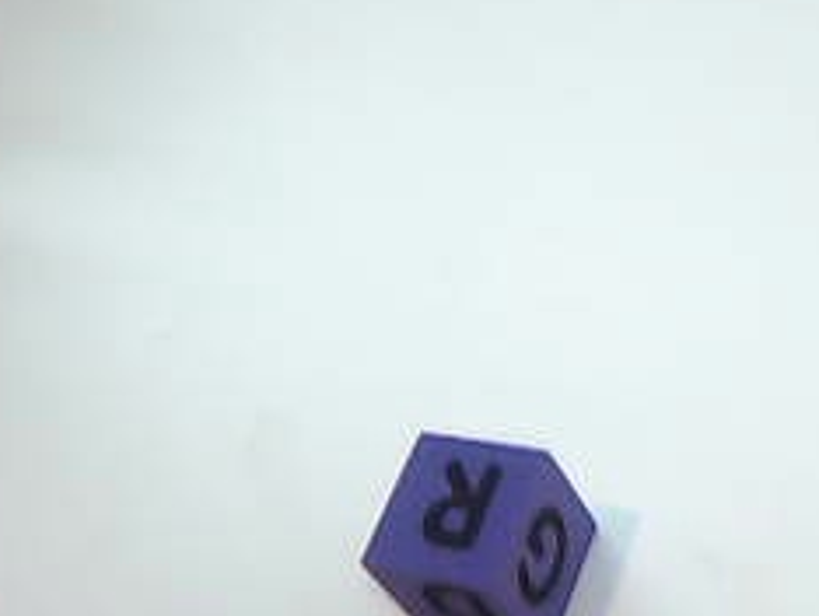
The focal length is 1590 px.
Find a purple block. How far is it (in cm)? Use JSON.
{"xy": [481, 540], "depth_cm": 49.7}
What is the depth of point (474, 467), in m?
0.52
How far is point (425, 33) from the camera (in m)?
0.76
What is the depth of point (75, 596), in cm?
61.2
